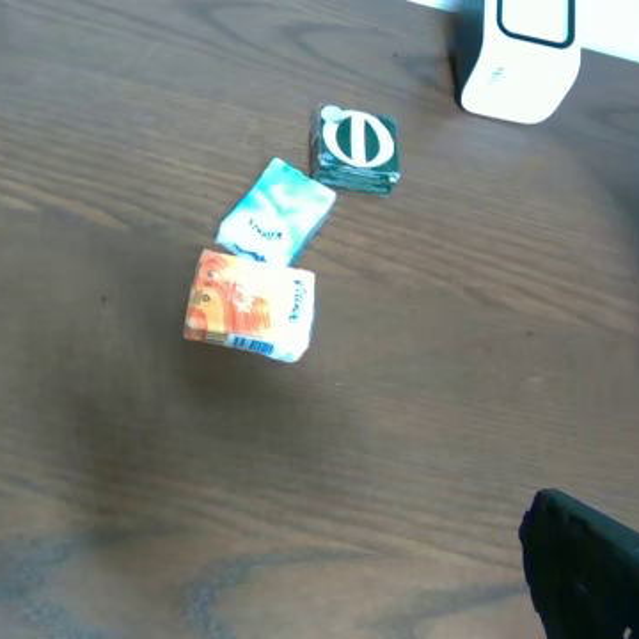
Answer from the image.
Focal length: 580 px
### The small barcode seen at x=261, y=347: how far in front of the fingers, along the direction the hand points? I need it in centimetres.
23.4 cm more.

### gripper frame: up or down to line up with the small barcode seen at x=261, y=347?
You'd move down.

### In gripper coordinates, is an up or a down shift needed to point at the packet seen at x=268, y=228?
Shift down.

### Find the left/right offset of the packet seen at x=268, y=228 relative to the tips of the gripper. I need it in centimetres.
That's 1.8 cm to the right.

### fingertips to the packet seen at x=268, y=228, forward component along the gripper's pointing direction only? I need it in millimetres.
290 mm from the fingertips.

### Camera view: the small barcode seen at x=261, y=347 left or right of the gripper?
For the small barcode seen at x=261, y=347, it's right.

